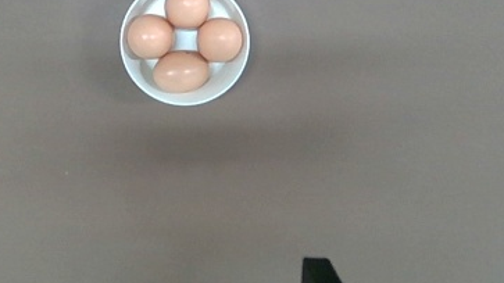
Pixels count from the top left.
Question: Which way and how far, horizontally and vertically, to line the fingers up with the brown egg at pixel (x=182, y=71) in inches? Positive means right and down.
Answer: +0.5, -0.8

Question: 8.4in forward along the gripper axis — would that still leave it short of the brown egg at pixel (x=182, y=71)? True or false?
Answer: true

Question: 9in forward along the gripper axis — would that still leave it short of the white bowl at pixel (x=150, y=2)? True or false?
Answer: true

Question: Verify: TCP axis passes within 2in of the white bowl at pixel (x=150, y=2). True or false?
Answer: false

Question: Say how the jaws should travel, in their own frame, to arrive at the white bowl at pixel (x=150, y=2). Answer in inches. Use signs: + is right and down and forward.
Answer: -0.7, -3.4, +14.5

